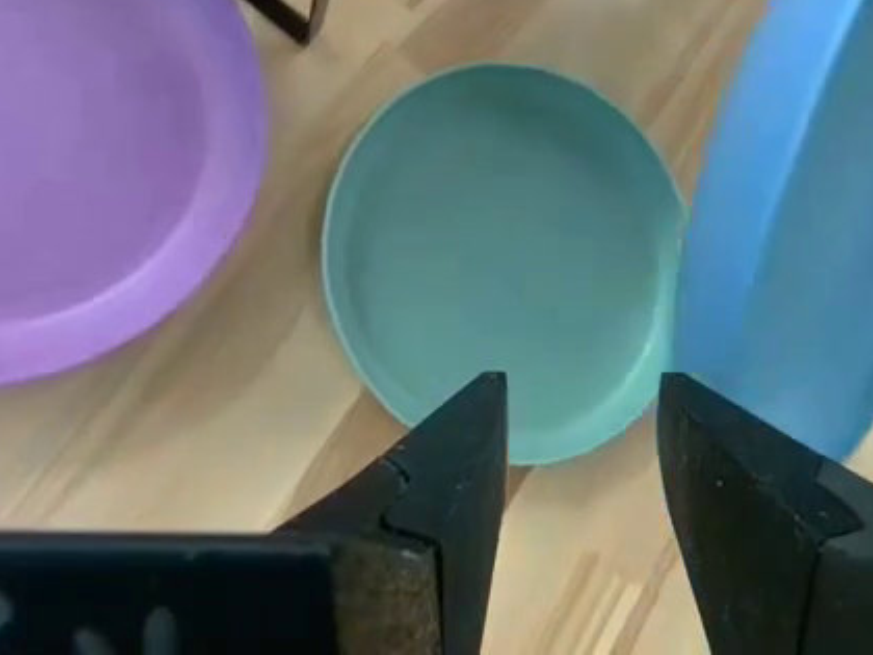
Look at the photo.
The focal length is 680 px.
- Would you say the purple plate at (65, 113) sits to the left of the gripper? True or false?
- True
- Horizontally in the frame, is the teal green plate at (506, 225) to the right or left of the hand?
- Left
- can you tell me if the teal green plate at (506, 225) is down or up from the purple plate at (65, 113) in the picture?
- Down
